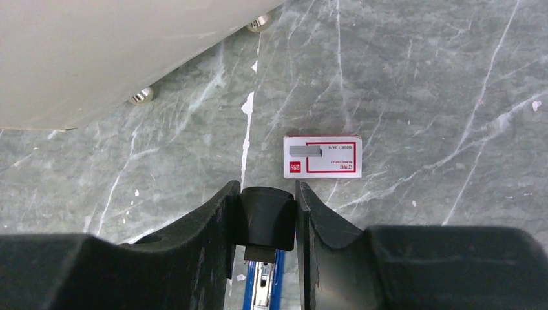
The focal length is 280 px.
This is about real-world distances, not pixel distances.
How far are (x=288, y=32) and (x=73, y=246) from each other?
258 mm

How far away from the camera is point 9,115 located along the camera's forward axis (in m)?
0.119

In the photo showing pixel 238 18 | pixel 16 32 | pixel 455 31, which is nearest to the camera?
pixel 16 32

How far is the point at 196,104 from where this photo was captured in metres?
0.264

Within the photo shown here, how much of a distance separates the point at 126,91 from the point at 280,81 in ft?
0.442

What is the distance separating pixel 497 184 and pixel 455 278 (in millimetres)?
292

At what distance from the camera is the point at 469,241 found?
0.033 meters

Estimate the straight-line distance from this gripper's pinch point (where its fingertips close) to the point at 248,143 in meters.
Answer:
0.120

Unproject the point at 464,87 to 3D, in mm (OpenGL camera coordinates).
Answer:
(170, 61, -255)

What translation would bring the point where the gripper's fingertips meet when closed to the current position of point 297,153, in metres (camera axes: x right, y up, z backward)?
(0.022, 0.019, -0.098)

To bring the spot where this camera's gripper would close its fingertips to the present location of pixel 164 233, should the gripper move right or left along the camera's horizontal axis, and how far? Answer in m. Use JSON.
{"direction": "left", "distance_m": 0.028}

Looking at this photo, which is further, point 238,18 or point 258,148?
point 258,148

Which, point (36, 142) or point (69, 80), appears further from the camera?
point (36, 142)

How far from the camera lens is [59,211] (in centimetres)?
27.3

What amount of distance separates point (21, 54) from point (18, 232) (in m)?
0.270

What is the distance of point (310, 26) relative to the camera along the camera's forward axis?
0.258 metres

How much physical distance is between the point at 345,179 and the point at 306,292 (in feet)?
0.564

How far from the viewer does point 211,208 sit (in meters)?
0.104

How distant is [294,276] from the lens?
267mm

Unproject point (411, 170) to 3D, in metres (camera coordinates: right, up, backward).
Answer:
(0.123, -0.016, -0.259)

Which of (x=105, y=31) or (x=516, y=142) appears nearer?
(x=105, y=31)

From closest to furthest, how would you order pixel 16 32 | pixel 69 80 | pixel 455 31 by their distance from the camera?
pixel 16 32, pixel 69 80, pixel 455 31

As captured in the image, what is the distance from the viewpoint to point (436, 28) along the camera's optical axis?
0.833 feet

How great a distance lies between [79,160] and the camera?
0.886 feet

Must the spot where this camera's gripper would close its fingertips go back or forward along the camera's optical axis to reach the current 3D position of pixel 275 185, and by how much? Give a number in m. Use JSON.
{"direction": "forward", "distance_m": 0.115}

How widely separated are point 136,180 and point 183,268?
0.234 metres

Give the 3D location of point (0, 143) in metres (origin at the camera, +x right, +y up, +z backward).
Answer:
(-0.273, 0.010, -0.272)
